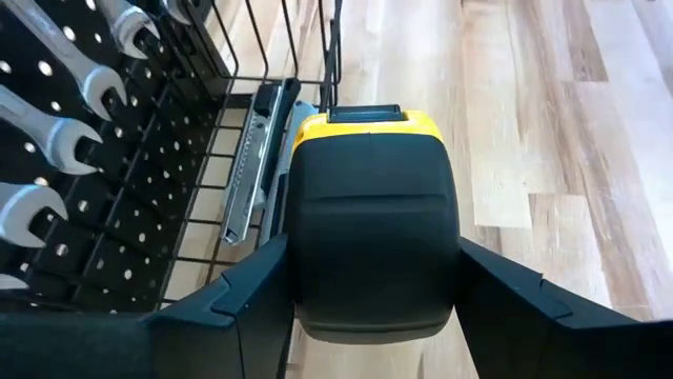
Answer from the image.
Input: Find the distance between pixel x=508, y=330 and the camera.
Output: 7.1 centimetres.
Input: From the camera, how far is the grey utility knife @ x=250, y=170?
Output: 27.1 centimetres.
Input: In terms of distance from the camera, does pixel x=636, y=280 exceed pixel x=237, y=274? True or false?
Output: True.
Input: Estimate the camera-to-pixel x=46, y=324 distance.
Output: 3.5 centimetres.
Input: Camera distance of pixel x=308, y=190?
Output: 9.3 centimetres.
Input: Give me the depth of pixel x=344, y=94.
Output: 35.6 centimetres.
